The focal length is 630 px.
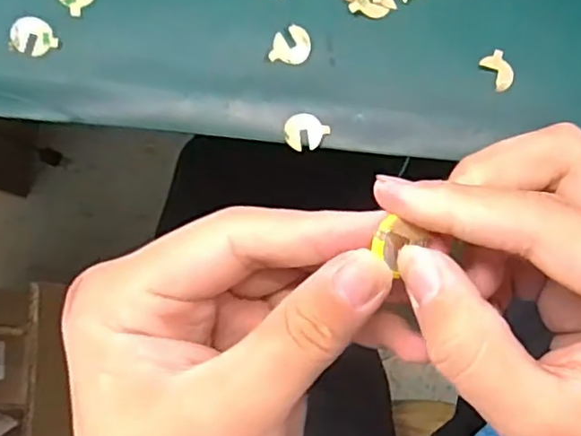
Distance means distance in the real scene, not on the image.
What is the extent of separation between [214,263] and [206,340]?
36mm

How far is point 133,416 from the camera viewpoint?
7.36 inches

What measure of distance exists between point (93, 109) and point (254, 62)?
0.080 metres

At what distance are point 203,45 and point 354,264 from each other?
0.610ft

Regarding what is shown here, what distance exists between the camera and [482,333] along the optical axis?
0.159 metres

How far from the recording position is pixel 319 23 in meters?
0.316

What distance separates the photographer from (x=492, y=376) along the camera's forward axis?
6.18 inches

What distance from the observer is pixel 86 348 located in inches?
7.66

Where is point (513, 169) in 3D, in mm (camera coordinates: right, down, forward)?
(67, -15, 179)

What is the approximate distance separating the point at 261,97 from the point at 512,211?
0.594ft

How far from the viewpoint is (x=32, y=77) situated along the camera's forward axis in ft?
1.137

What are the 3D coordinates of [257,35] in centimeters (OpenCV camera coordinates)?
(-1.1, -8.6, 32.3)

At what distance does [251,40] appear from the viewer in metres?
0.324

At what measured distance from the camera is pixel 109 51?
0.342 meters

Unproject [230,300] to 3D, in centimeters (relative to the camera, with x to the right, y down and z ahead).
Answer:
(-1.7, 2.7, 21.3)

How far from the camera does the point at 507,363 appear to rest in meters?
0.157
